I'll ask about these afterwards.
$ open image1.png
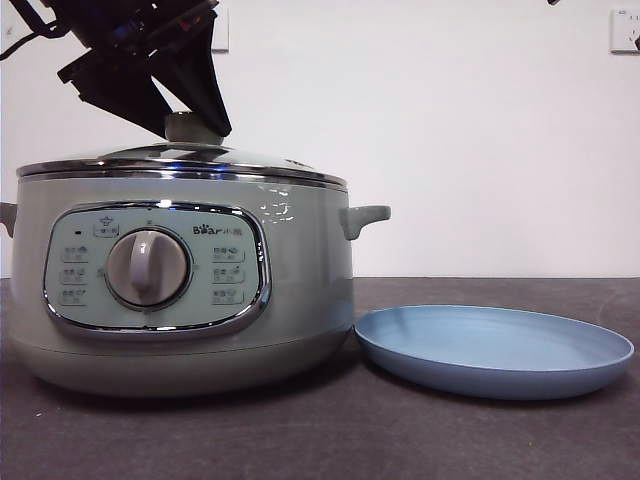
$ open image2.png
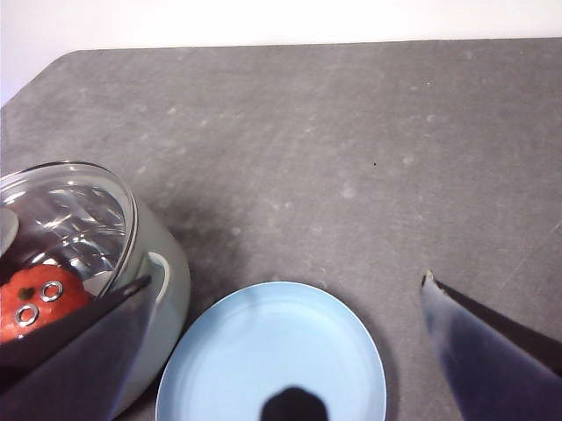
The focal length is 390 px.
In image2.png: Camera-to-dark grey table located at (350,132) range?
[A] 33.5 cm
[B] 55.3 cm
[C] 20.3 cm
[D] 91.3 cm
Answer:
[B] 55.3 cm
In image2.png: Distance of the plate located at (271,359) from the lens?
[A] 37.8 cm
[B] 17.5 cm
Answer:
[A] 37.8 cm
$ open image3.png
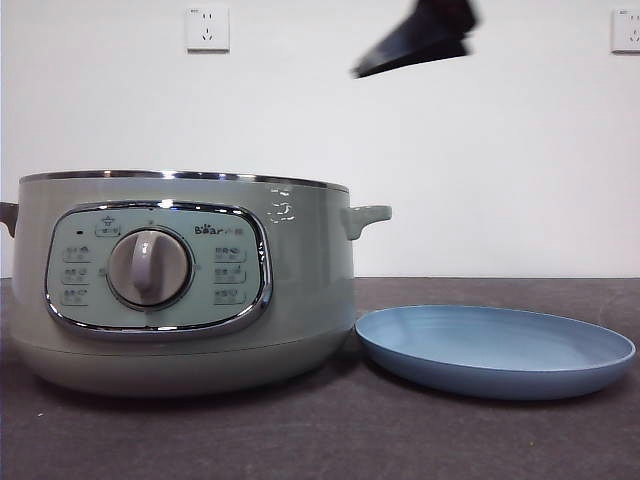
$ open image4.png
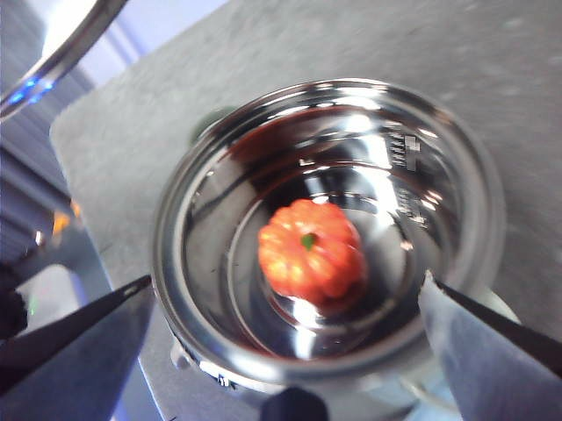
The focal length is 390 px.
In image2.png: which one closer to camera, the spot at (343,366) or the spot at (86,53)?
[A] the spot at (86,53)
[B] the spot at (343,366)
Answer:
[B] the spot at (343,366)
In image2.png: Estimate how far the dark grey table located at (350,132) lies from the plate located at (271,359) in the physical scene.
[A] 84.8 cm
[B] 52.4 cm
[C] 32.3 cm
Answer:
[C] 32.3 cm
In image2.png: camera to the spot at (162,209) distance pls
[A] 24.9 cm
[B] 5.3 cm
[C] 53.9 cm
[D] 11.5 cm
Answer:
[C] 53.9 cm
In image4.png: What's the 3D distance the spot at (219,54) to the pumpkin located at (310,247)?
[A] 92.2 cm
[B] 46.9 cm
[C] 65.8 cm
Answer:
[B] 46.9 cm
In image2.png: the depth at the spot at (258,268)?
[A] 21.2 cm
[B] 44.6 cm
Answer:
[B] 44.6 cm
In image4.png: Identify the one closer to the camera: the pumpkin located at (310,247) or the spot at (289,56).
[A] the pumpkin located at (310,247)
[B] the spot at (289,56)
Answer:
[A] the pumpkin located at (310,247)
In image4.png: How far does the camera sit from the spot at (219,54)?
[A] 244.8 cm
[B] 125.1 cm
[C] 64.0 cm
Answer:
[C] 64.0 cm
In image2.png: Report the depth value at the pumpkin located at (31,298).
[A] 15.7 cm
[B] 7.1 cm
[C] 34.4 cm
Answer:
[C] 34.4 cm
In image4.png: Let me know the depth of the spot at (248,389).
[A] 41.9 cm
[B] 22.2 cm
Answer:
[B] 22.2 cm
